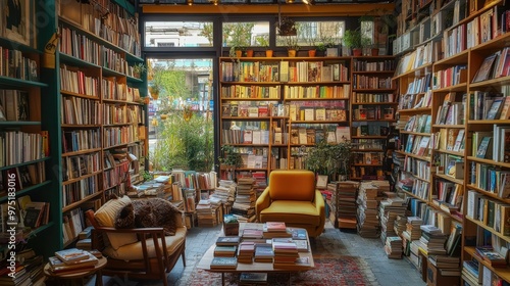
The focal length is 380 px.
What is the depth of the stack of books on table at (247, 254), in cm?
345.9
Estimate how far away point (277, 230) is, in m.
3.98
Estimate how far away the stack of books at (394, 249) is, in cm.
462.5
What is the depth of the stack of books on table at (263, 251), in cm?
347.3
